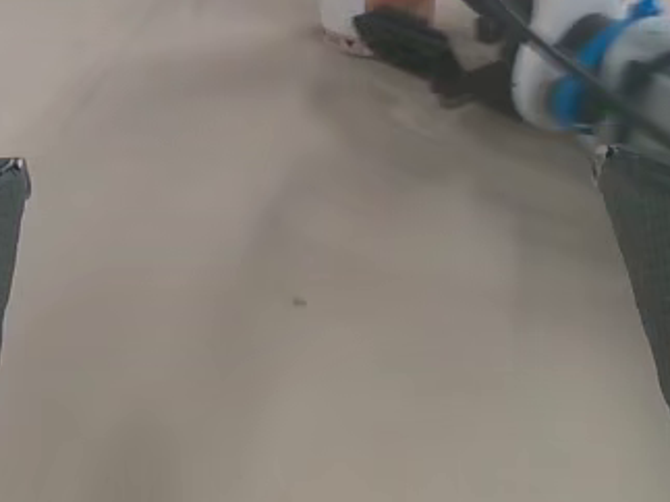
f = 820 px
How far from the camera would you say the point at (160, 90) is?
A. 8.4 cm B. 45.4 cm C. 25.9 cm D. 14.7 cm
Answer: B
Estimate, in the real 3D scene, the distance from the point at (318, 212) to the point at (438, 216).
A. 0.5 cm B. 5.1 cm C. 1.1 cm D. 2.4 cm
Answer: B
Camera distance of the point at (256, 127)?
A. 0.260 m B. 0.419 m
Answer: B
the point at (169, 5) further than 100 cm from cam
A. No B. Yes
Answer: A
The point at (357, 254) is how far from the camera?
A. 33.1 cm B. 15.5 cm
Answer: A
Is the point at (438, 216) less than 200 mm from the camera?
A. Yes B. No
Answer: B
